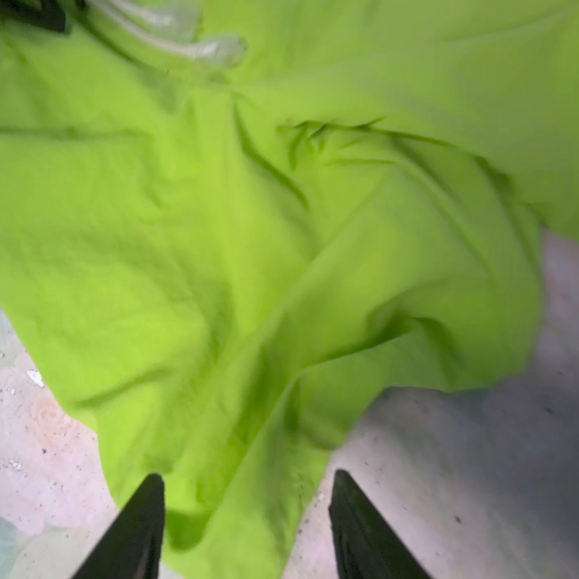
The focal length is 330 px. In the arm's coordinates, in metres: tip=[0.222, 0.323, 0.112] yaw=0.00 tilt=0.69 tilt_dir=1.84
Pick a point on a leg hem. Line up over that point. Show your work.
Leg hem: at (237, 501)
Where the gripper would land: (264, 444)
Offset right in the image ≈ -0.012 m
Offset up in the image ≈ -0.021 m
Image right, in the arm's axes = (cos(yaw), sin(yaw)) = (cos(0.00), sin(0.00)) = (1.000, 0.000)
Image up, in the arm's axes = (-sin(yaw), cos(yaw)) = (0.000, 1.000)
Move = offset right * image right + offset up * image up = -0.012 * (1.000, 0.000) + (-0.021) * (0.000, 1.000) = (-0.012, -0.021) m
New position = tip + move = (0.222, 0.323) + (-0.012, -0.021) = (0.210, 0.302) m
Length of the move = sqrt((-0.012)^2 + (-0.021)^2) = 0.024 m
Lined up before the move (within 0.02 m)? 0.024 >= 0.02, so no
